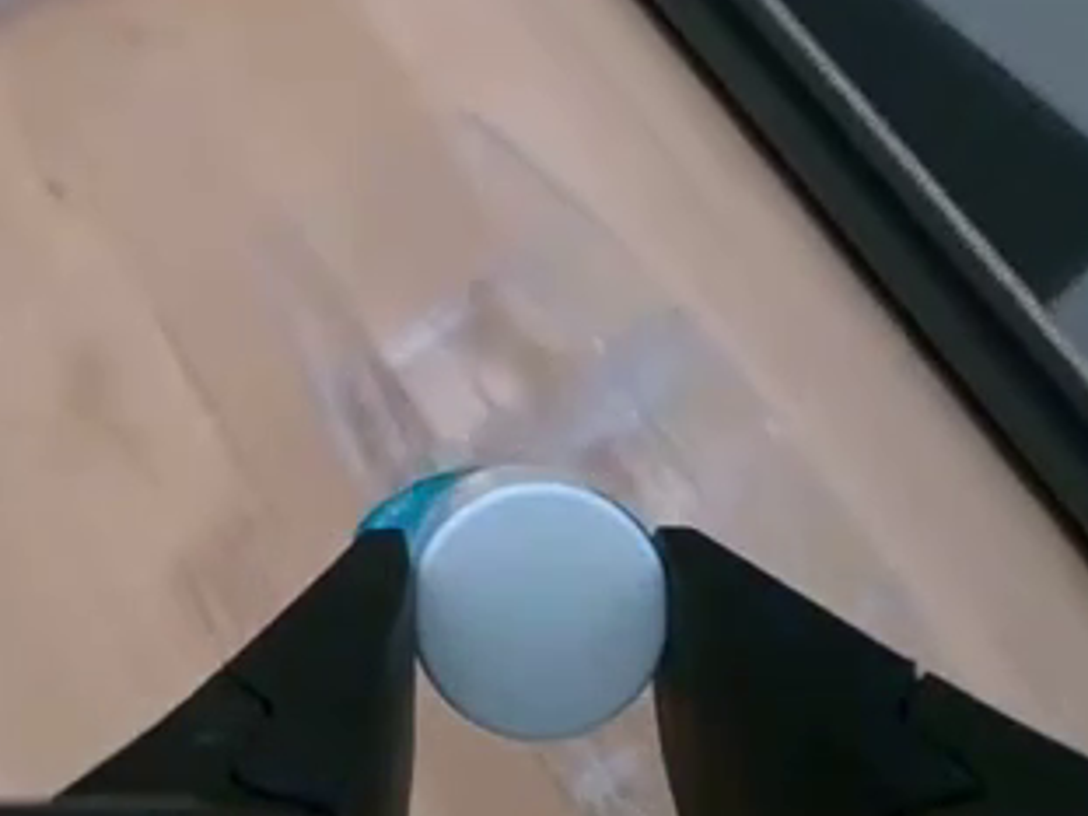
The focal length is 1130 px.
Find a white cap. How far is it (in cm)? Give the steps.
Position in the image: (526, 604)
Edge pixels: (540, 478), (540, 737)
Size in pixels = 737 − 478 = 259 px
True size ≈ 2.2 cm
Distance from the camera = focal length × true size ÷ size in pixels = 1130 × 2.2 ÷ 259 = 9.6 cm
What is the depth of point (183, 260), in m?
0.316
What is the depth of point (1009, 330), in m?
0.255
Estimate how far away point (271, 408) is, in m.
0.301
